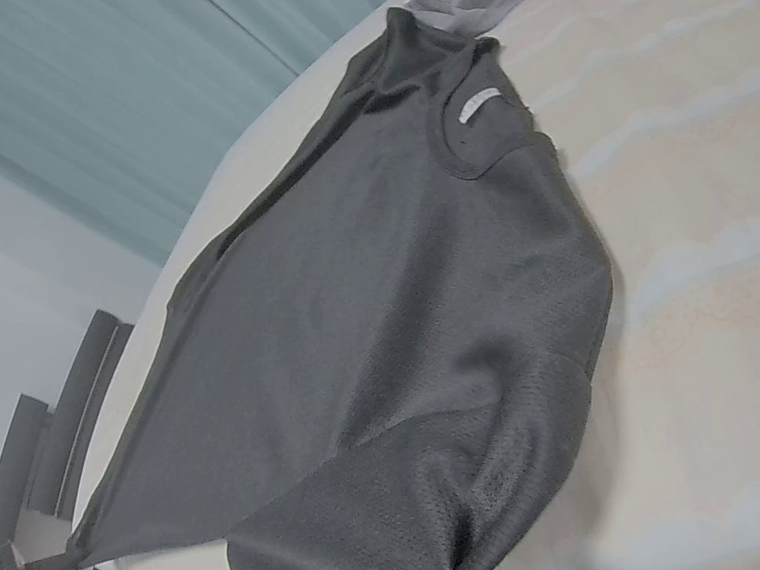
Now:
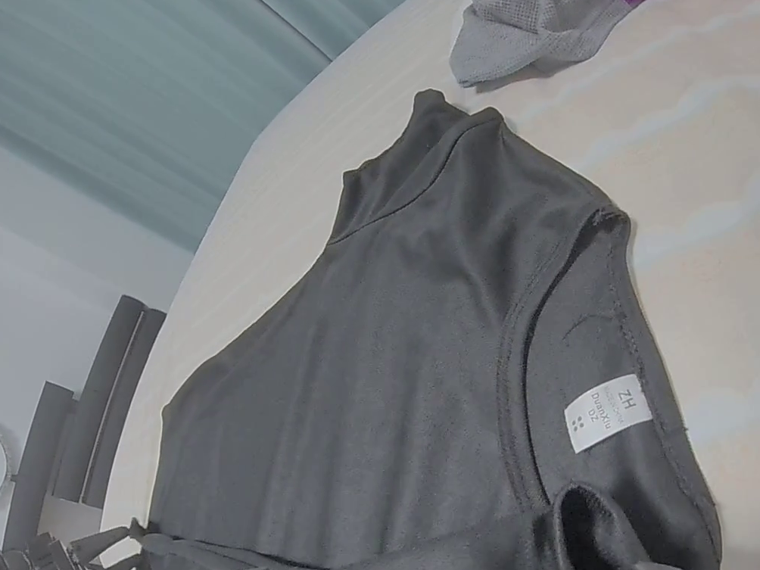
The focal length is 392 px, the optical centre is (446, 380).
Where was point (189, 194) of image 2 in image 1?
[163, 209]
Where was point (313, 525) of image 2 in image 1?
[263, 370]
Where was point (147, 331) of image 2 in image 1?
[119, 343]
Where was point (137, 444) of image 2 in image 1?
[112, 419]
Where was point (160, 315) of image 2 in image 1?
[130, 327]
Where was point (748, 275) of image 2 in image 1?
[575, 109]
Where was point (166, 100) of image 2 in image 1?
[143, 116]
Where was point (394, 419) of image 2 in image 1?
[332, 269]
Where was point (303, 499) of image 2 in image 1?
[257, 357]
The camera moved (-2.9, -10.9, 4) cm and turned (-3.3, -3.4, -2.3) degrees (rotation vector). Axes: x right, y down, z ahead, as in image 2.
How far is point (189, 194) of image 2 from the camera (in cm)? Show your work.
Same point in image 1: (163, 209)
Lens distortion: too large to triangulate
Depth ≈ 184.4 cm
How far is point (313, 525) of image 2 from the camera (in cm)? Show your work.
Same point in image 1: (263, 370)
Lens distortion: too large to triangulate
Depth ≈ 21.1 cm
